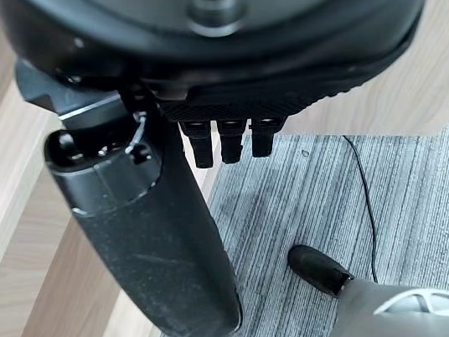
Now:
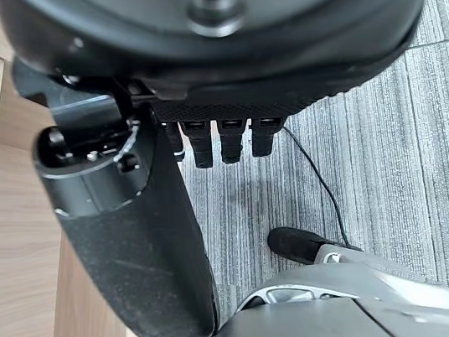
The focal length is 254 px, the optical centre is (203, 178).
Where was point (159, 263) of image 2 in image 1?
on the gripper
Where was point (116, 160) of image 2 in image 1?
moved
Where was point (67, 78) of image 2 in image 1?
on the gripper
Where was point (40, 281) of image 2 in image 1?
[56, 213]
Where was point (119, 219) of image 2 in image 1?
on the gripper
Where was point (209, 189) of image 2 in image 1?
[245, 183]
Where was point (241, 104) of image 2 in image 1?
on the gripper
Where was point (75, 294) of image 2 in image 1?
[83, 237]
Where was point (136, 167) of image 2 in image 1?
moved
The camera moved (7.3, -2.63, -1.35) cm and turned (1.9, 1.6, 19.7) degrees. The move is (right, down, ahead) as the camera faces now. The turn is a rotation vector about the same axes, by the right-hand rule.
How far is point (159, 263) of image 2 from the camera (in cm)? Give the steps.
In image 1: it moves with the camera, so can't triangulate
Depth ≈ 7.0 cm
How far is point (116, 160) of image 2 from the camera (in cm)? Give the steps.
In image 1: it moved, so can't triangulate
Depth ≈ 5.6 cm
